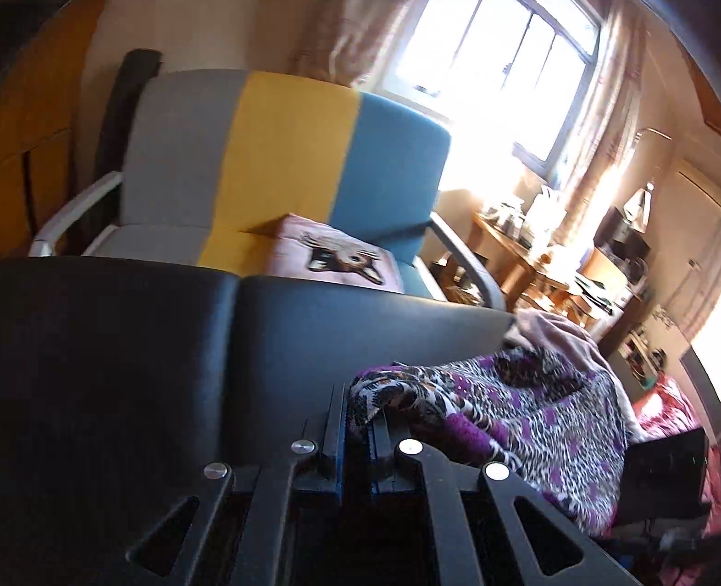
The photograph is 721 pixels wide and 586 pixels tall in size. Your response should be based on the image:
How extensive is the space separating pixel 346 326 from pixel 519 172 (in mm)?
1402

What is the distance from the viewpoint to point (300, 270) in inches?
26.36

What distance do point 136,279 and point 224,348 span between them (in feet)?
0.624

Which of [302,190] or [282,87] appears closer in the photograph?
[282,87]

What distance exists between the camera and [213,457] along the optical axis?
20.2 cm

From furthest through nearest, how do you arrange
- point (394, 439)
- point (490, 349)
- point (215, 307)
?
1. point (490, 349)
2. point (215, 307)
3. point (394, 439)

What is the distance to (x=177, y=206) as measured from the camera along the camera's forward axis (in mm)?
746

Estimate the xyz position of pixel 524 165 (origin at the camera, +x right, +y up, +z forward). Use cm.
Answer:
(88.6, 70.8, 123.6)

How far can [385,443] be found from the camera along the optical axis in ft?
0.252

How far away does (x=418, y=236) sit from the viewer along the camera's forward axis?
3.370ft

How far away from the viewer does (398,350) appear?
0.398 metres

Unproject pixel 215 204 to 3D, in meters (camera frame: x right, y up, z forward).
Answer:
(-0.460, 0.288, 0.788)

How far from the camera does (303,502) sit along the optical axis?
0.195 ft

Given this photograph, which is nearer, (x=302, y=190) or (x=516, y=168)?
(x=302, y=190)

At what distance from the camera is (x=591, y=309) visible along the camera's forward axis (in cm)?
114.2

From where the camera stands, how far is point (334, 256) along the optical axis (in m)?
0.768

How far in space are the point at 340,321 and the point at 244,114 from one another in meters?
0.699

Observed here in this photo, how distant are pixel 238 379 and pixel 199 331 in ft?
0.276

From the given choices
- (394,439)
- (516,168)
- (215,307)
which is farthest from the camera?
(516,168)

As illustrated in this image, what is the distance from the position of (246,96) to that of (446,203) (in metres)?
1.022

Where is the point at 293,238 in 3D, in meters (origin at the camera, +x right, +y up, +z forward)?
(-0.188, 0.153, 0.769)

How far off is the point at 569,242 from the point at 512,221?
1.419ft

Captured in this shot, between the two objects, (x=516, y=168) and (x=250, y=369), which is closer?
(x=250, y=369)
